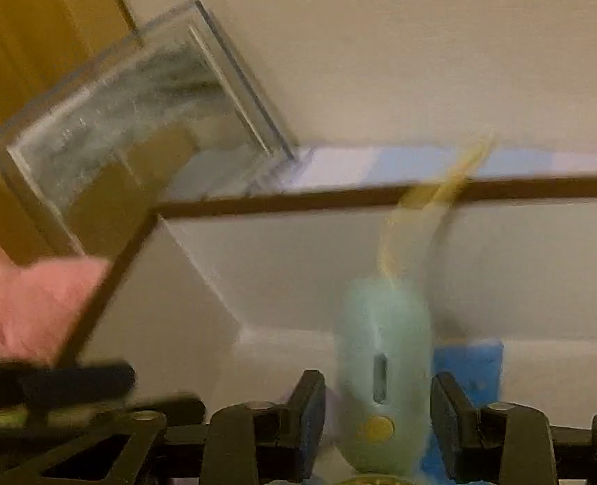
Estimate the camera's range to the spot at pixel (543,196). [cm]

19.0 cm

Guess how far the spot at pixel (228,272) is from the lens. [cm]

30.6 cm

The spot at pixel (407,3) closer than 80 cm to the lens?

yep

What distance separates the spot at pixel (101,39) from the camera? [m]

0.451 m

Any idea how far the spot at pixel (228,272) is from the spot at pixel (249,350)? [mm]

65 mm

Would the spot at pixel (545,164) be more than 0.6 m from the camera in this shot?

nope

